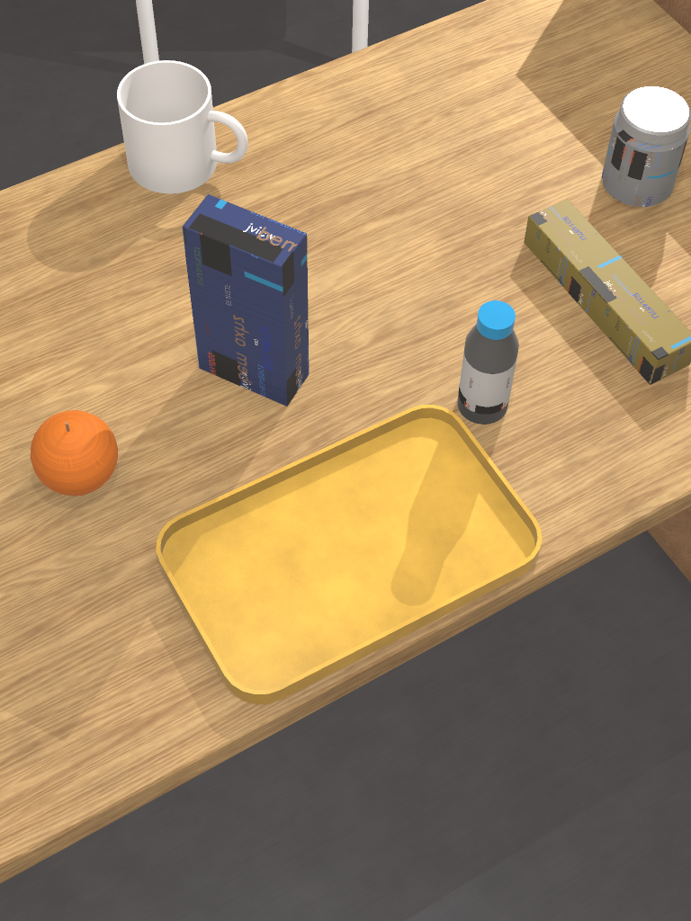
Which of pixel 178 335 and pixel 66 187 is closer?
pixel 178 335

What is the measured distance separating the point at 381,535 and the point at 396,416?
0.110m

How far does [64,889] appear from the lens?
177.3 cm

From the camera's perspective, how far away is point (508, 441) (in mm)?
1207

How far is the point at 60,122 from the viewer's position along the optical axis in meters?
2.532

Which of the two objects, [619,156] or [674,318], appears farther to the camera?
[619,156]

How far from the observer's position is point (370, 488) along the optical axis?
117.5 centimetres

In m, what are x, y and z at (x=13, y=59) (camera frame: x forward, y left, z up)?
(2.623, 0.617, 0.744)

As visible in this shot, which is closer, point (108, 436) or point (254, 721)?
point (254, 721)

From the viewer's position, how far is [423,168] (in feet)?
4.548

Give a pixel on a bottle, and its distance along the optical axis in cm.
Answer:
(489, 364), 114.7 cm

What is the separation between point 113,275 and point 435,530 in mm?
396

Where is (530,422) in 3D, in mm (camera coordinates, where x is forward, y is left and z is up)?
(1219, -160, 33)

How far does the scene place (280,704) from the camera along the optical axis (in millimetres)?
1070

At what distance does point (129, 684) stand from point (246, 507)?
0.583 feet

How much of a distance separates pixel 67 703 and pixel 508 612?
3.375 ft

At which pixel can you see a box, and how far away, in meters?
[609,291], 1.253 meters

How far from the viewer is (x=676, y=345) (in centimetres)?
122.0

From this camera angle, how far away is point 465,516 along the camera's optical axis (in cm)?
116.1
